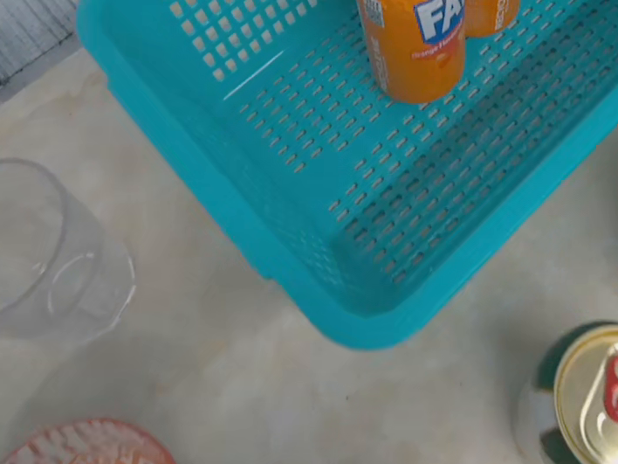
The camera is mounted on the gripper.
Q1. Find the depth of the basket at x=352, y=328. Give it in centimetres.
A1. 24.8 cm

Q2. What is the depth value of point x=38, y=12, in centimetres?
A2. 46.4 cm

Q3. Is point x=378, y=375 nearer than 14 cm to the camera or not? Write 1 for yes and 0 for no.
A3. 0

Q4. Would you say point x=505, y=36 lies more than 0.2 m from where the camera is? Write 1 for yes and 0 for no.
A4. 1

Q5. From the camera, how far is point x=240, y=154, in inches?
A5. 15.7 in

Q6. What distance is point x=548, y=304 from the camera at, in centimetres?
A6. 32.9 cm

